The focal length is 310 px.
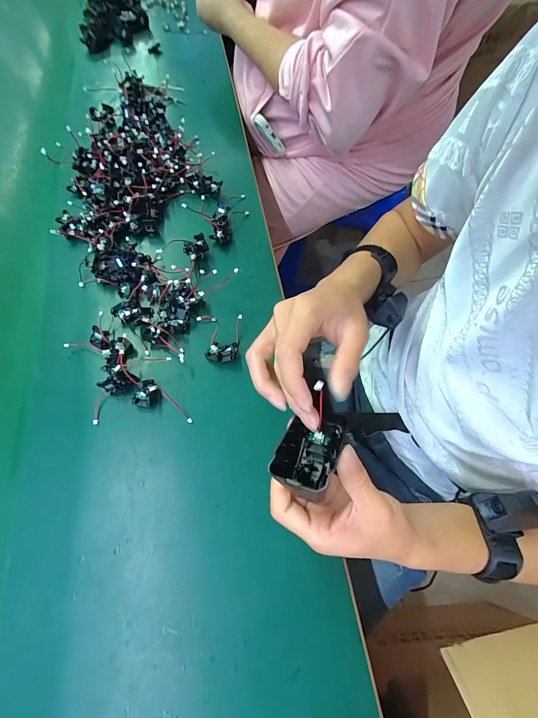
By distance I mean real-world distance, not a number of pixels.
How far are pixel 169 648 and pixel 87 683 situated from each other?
6.3 centimetres

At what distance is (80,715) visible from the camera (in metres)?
0.235

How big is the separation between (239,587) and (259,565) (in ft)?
0.080

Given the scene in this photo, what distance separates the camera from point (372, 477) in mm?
427

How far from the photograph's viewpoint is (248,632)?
261mm

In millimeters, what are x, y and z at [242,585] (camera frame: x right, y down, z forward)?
(-24, 203, 277)

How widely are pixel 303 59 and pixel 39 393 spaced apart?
1.824ft

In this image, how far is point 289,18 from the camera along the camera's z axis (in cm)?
46.9

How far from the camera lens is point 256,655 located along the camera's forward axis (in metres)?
0.253

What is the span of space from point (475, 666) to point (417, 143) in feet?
2.495

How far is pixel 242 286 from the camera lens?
0.404 meters

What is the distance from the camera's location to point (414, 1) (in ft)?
1.162

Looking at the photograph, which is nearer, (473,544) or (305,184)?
(473,544)

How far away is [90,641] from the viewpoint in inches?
9.97

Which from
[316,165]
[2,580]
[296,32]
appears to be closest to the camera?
[2,580]

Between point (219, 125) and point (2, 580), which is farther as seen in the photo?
point (219, 125)

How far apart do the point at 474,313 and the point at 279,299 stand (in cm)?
21.5

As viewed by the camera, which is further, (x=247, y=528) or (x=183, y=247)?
(x=183, y=247)

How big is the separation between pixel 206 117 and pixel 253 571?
2.143ft

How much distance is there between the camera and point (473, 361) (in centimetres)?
31.0

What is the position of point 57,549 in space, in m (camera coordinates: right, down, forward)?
(-0.192, 0.173, 0.281)

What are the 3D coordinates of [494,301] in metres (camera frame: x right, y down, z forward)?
(0.196, -0.050, 0.268)

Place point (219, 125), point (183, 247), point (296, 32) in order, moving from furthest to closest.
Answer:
point (219, 125) → point (296, 32) → point (183, 247)
